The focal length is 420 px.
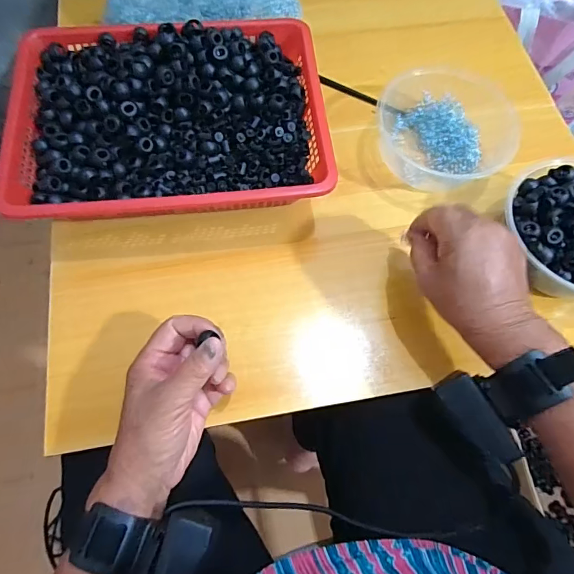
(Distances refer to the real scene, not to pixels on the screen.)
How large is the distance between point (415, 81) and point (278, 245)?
9.82 inches

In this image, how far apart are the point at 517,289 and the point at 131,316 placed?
325 millimetres

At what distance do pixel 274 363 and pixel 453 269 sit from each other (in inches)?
6.81

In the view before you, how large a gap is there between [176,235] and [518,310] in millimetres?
314

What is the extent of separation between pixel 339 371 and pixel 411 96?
323 mm

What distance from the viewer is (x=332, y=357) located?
0.389 meters

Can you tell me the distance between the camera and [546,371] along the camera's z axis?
0.954ft

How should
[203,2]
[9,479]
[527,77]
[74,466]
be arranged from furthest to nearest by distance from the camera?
[9,479] > [527,77] > [203,2] > [74,466]

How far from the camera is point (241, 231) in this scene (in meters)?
0.433

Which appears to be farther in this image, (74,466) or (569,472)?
(74,466)

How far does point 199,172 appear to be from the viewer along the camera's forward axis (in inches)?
15.90

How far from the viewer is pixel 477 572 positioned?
315 millimetres

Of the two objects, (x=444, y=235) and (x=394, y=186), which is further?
(x=394, y=186)

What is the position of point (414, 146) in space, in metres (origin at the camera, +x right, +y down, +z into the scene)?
(0.145, -0.161, 0.475)

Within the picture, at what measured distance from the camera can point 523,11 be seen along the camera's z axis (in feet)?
1.956

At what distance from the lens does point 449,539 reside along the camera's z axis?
342 mm

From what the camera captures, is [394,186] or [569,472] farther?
[394,186]

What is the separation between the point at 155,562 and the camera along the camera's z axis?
0.276 m

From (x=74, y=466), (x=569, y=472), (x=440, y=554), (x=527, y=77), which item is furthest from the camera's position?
(x=527, y=77)

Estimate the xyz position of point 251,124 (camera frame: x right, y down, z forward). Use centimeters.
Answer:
(-3.7, -16.5, 41.5)

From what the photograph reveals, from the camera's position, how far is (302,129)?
408 mm

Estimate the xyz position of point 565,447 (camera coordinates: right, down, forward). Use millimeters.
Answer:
(182, 105, 287)

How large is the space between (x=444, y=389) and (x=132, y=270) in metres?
0.300
